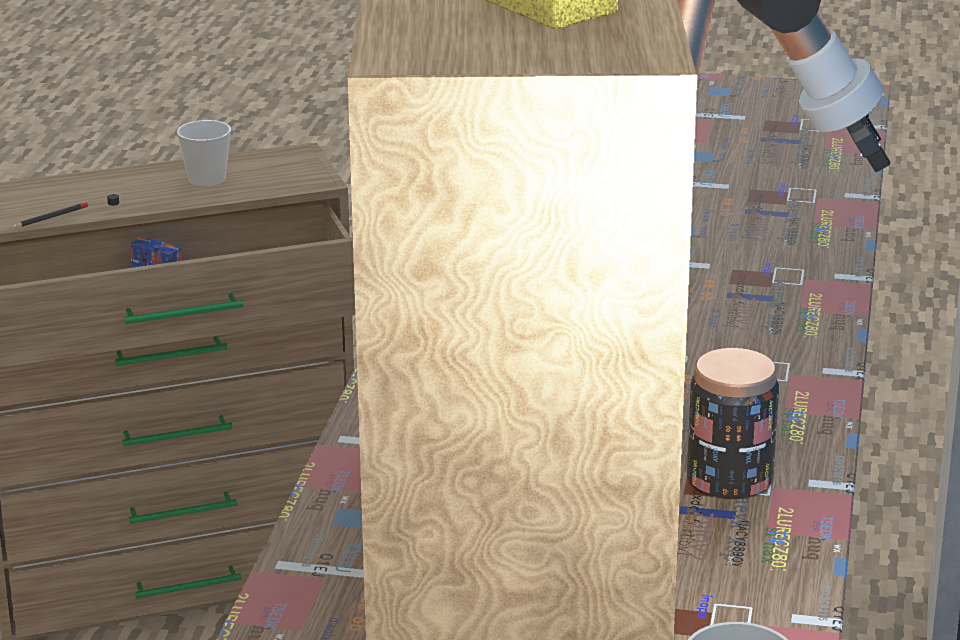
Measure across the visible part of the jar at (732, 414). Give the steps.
Physical span ≈ 14.4 cm
Opposite edges: (729, 498), (736, 348)
Span in pixels = √((736 - 729)² + (498 - 348)²) = 150 px
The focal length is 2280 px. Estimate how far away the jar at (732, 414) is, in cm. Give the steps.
Distance = focal length · physical span / span in pixels = 2280 · 14.4 / 150 = 218.9 cm
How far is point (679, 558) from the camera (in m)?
2.106
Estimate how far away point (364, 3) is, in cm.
178.5
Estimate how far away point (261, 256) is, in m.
3.184
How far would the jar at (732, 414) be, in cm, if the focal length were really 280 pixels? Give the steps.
Distance = focal length · physical span / span in pixels = 280 · 14.4 / 150 = 26.9 cm
